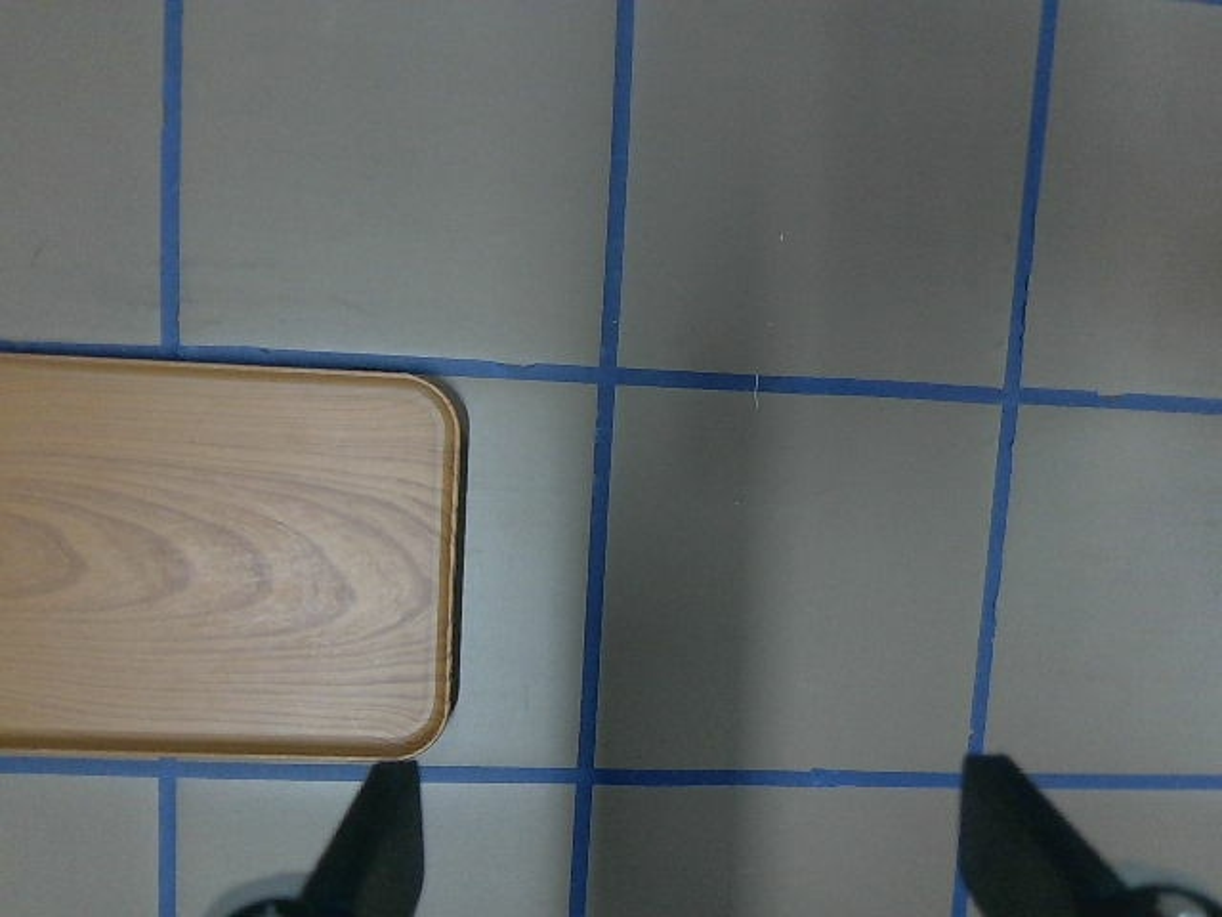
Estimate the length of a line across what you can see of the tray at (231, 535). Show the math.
Physical size ~ 22.5 cm
Opposite edges: (222, 754), (231, 367)
Apparent size = sqrt((231 - 222)**2 + (754 - 367)**2) = 387 px
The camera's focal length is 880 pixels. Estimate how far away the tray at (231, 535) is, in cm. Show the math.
Depth = focal length * physical size / apparent size = 880 * 22.5 / 387 = 51.2 cm
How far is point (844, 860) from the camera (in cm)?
55.1
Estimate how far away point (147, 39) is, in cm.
47.2
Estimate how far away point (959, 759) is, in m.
0.550
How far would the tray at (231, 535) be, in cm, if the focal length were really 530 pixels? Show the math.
Depth = focal length * physical size / apparent size = 530 * 22.5 / 387 = 30.8 cm
